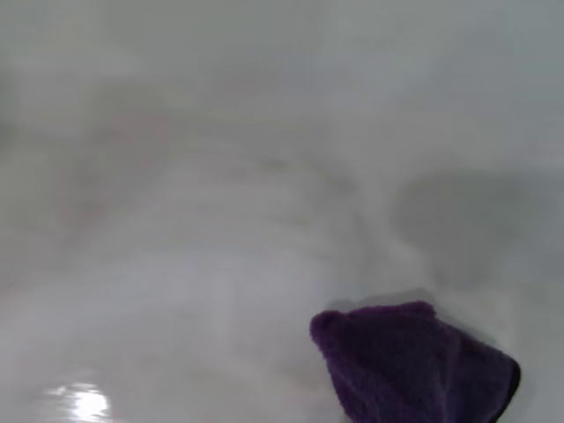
the surface at (320, 359) depth: 25 centimetres.
the surface at (373, 278) depth from viewpoint: 25 centimetres.
Euclidean distance the surface at (320, 359) to the surface at (530, 245): 11 centimetres.
the surface at (248, 204) camera range: 26 centimetres.
